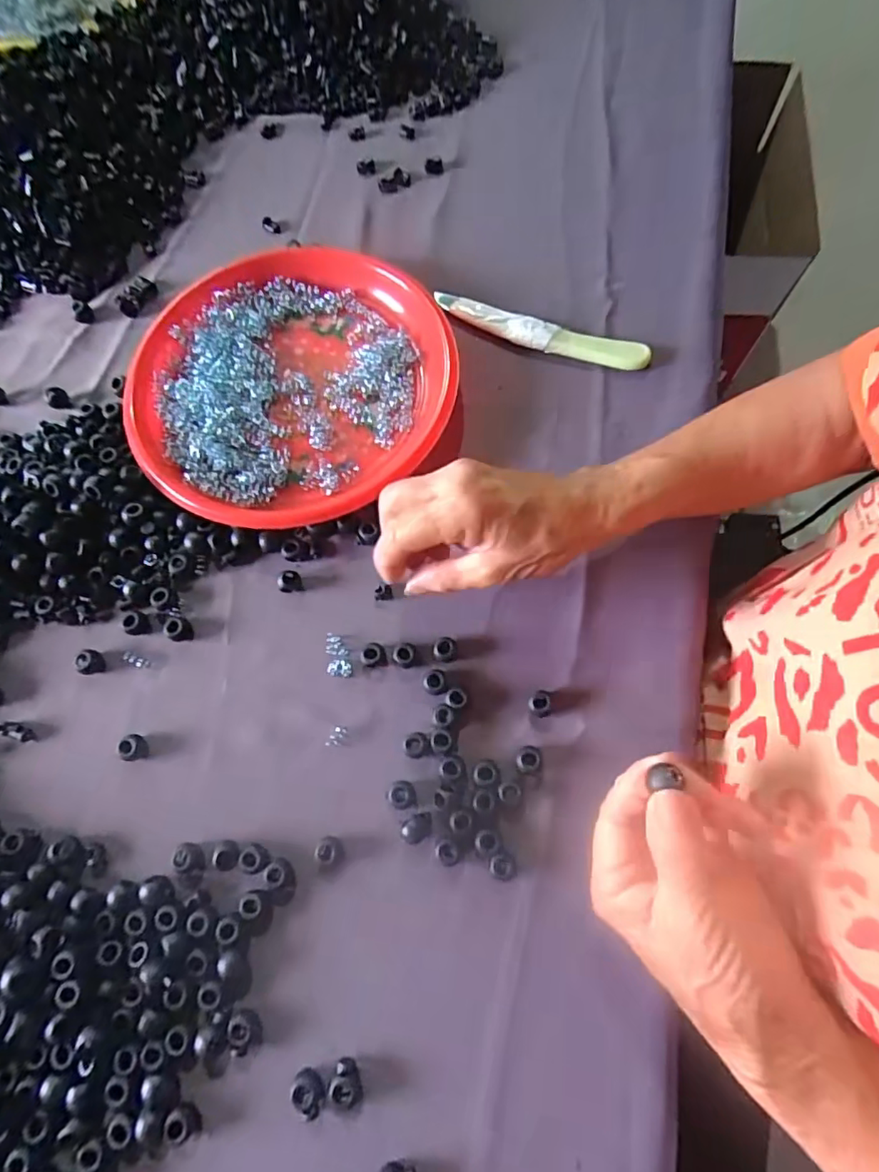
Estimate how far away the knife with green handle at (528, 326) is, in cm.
42.0
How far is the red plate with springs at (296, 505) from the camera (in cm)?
40.6
